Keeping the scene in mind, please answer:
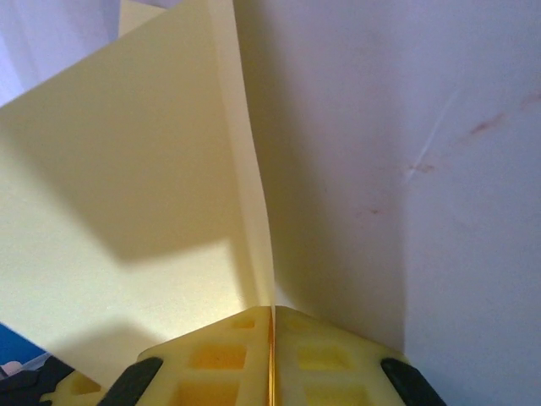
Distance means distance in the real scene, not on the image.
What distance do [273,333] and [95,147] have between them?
7.4 centimetres

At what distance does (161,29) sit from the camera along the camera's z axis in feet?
0.263

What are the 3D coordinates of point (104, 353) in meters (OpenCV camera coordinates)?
(-0.067, 0.061, 0.133)

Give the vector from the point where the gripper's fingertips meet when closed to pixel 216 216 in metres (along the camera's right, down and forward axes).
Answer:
(-0.017, -0.030, 0.004)

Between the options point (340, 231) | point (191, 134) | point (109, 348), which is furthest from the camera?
point (109, 348)

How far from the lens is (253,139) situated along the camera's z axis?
0.257 feet

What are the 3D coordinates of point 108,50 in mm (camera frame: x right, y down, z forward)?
(-41, -40, 85)

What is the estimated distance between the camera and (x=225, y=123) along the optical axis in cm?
8.6

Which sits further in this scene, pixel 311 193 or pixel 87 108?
pixel 87 108

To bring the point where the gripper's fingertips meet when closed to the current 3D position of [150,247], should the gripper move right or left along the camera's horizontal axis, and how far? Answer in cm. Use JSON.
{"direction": "left", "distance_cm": 4.0}

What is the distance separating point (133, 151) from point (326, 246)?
6.2 cm

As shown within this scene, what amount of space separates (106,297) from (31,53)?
1.428 feet

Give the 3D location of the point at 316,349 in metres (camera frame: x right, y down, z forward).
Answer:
(0.010, 0.032, 0.071)

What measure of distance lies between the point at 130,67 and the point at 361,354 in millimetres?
87

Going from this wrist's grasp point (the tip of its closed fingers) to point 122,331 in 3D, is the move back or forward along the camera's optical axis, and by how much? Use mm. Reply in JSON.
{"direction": "forward", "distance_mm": 37}

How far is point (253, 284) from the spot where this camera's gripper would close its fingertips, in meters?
0.015

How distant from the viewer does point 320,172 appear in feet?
0.219

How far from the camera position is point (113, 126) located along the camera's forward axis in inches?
3.70

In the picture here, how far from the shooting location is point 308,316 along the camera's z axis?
82mm

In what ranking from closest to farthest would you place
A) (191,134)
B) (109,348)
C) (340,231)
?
1. (340,231)
2. (191,134)
3. (109,348)

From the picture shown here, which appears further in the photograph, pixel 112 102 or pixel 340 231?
pixel 112 102

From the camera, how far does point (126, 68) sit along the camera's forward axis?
86 mm

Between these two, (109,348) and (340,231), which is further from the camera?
(109,348)

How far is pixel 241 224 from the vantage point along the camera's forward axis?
0.319 feet

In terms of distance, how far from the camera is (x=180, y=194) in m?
0.098

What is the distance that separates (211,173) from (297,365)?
0.054 m

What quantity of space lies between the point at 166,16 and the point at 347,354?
0.087 m
